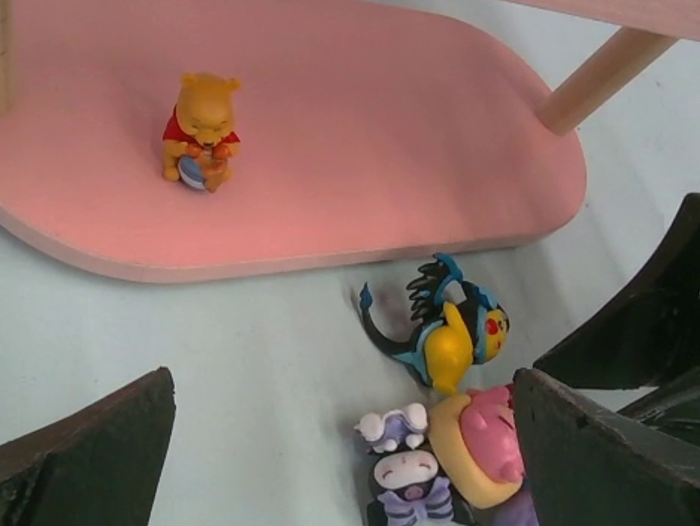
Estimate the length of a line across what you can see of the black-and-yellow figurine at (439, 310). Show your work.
True span ~ 5.6 cm
Endpoints: (393, 357), (468, 282)
Span in the image = sqrt((468 - 393)**2 + (357 - 282)**2) = 106 px
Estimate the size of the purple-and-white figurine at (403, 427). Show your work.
True span ~ 3.1 cm
Endpoints: (362, 437), (427, 422)
Span in the image = sqrt((427 - 362)**2 + (437 - 422)**2) = 67 px
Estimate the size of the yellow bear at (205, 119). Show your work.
True span ~ 4.8 cm
Endpoints: (188, 184), (218, 76)
Span in the image = sqrt((218 - 188)**2 + (184 - 76)**2) = 112 px
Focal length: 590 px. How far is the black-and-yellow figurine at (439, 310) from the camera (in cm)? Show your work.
Depth = focal length * true span / span in the image = 590 * 5.6 / 106 = 31.2 cm
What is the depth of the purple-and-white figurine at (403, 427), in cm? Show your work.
Depth = focal length * true span / span in the image = 590 * 3.1 / 67 = 27.3 cm
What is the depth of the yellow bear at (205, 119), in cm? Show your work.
Depth = focal length * true span / span in the image = 590 * 4.8 / 112 = 25.3 cm
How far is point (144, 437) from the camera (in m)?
0.130
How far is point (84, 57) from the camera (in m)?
0.264
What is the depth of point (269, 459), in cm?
25.9
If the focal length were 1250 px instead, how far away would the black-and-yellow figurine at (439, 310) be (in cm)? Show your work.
Depth = focal length * true span / span in the image = 1250 * 5.6 / 106 = 66.0 cm
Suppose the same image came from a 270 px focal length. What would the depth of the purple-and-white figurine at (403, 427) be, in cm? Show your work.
Depth = focal length * true span / span in the image = 270 * 3.1 / 67 = 12.5 cm
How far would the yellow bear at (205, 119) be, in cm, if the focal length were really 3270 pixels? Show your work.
Depth = focal length * true span / span in the image = 3270 * 4.8 / 112 = 140.1 cm
